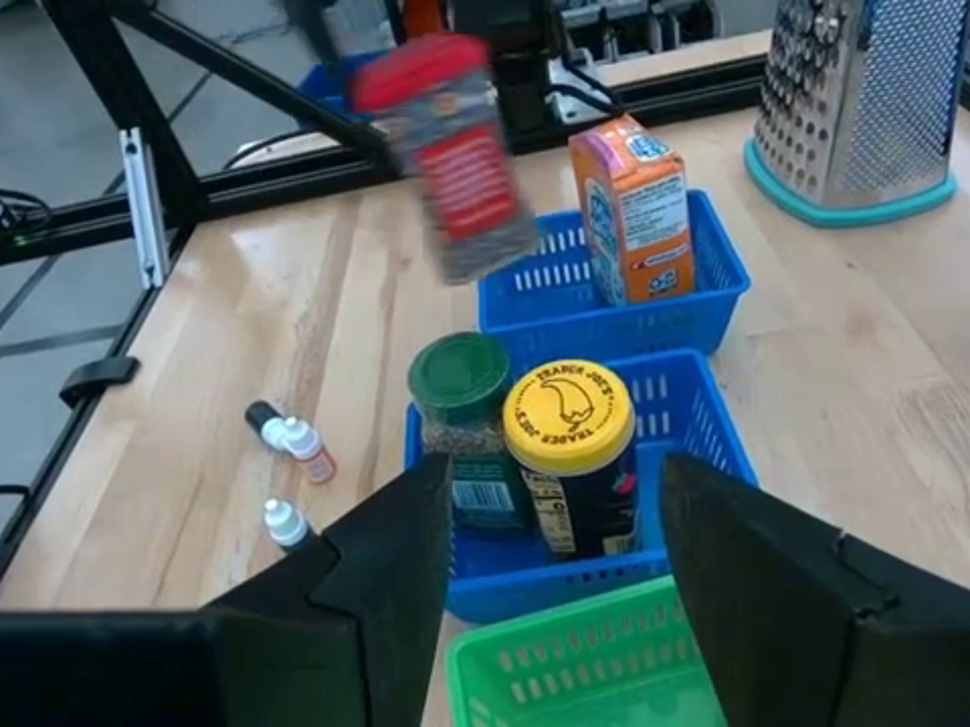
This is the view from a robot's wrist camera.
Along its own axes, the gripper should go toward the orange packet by 6.4 cm right and 1.9 cm up.
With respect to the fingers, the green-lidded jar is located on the left.
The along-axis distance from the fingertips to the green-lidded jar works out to 15.7 cm.
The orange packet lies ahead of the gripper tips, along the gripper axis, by 25.2 cm.
